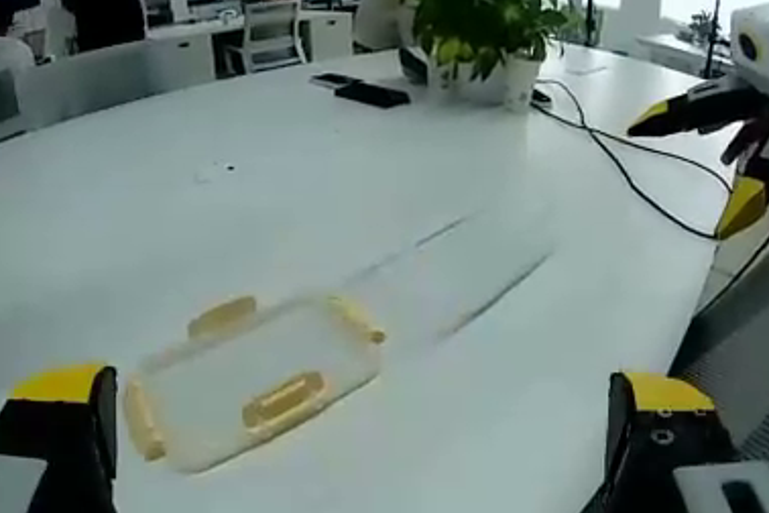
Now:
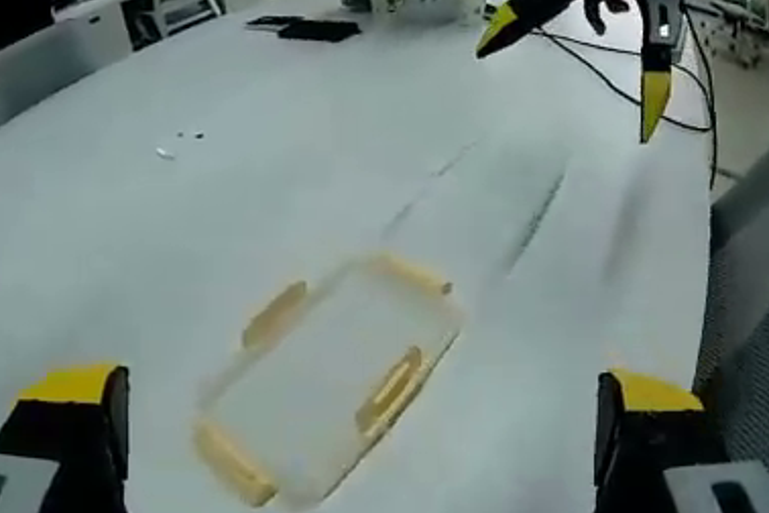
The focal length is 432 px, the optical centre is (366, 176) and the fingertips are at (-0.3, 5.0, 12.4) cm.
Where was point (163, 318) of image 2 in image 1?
[143, 304]
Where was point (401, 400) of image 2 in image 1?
[296, 414]
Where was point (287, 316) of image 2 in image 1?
[235, 324]
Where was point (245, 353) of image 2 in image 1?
[191, 342]
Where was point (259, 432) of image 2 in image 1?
[175, 405]
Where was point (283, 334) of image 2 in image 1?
[228, 338]
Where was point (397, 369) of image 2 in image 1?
[291, 384]
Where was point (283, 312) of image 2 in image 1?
[231, 319]
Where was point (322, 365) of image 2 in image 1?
[247, 370]
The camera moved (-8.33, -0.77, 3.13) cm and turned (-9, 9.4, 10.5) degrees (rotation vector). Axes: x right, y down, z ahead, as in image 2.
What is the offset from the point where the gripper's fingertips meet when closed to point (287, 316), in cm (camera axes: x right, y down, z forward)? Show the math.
In image 1: (235, 324)
Lens distortion: small
Without the rotation = (235, 324) rotated by (9, -9.4, -10.5) degrees = (186, 286)
Disparity in x = 186 - 287 = -101 px
Pixels from centre = 186 - 366 = -180 px
Depth = (focal length * move right - pixels from centre * move ahead) / disparity = (432 * (-8.33) - (-180) * 3.13) / (-101) = (-3598.56 - (-563.4)) / (-101) = -3035.16 / (-101) = 30.1 cm
Right of the camera ~ -5.7 cm
Down from the camera ~ 10.3 cm
Offset = (right, down, depth) - fingertips = (-5.7, 10.3, 30.1) - (-0.3, 5.0, 12.4) = (-5.4, 5.3, 17.7) cm
Between the fingers? no
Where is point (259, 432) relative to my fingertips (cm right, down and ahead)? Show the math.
In image 1: (175, 405)
Lens distortion: too large to triangulate
Depth by eye ~ 22.6 cm
Right of the camera ~ -6.5 cm
Down from the camera ~ 15.8 cm
Offset = (right, down, depth) - fingertips = (-6.5, 15.8, 22.6) - (-0.3, 5.0, 12.4) = (-6.2, 10.8, 10.2) cm
Between the fingers? no
